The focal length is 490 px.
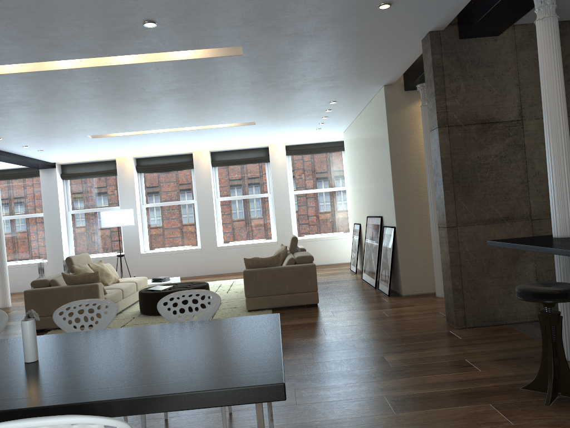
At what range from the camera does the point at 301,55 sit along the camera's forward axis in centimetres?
535

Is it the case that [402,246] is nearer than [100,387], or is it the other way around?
[100,387]

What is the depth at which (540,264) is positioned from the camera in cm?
497

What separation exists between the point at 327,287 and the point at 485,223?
3.83 metres

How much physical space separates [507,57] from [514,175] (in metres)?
1.20

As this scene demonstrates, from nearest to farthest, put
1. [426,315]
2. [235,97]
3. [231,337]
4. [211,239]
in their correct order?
1. [231,337]
2. [426,315]
3. [235,97]
4. [211,239]

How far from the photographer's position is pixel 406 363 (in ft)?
13.2

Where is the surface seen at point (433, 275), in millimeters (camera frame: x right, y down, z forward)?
(2105, 873, 7006)

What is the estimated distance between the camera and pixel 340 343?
4.82m

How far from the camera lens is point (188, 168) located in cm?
1216

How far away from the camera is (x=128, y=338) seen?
253 cm

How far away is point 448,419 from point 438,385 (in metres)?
0.56

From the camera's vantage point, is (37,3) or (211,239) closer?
(37,3)

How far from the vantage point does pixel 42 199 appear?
11814 mm

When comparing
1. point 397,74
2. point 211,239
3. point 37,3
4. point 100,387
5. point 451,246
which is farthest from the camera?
point 211,239

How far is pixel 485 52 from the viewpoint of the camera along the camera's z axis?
497 cm

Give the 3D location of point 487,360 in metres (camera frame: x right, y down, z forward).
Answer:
(1.61, 1.16, 3.91)

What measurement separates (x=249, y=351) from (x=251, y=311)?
470 cm

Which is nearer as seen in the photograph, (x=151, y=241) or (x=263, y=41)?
(x=263, y=41)

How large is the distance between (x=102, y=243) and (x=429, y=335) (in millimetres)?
9457

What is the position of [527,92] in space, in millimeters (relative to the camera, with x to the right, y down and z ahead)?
(2448, -1225, 4972)

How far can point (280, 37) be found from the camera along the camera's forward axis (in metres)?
4.76

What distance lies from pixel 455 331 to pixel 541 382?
168 centimetres
